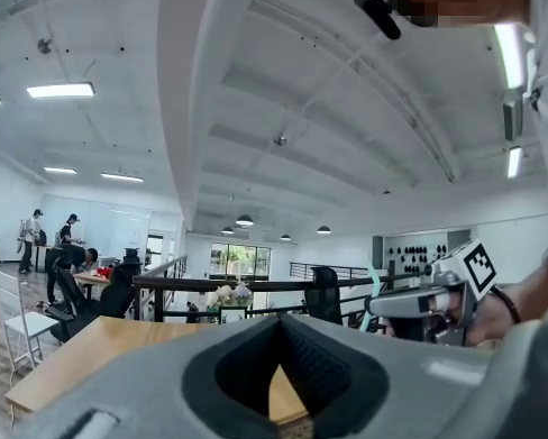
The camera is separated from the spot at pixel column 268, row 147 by 379 centimeters.
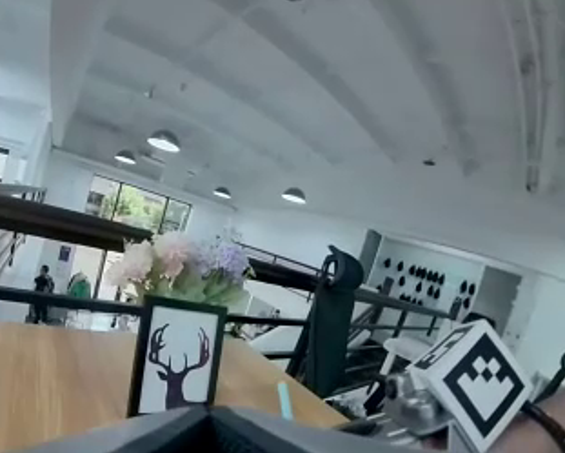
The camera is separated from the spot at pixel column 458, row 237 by 579 centimeters.
